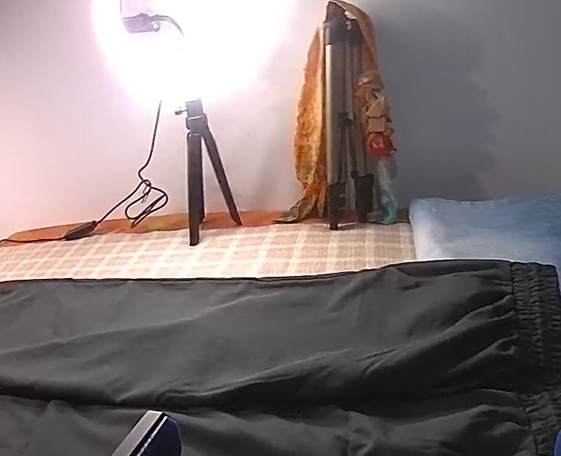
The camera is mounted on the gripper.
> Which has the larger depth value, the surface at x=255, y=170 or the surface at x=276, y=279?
Probably the surface at x=255, y=170.
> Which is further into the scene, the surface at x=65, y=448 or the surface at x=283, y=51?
The surface at x=283, y=51 is the farther one.
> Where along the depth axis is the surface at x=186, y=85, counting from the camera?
Close to 609 millimetres.
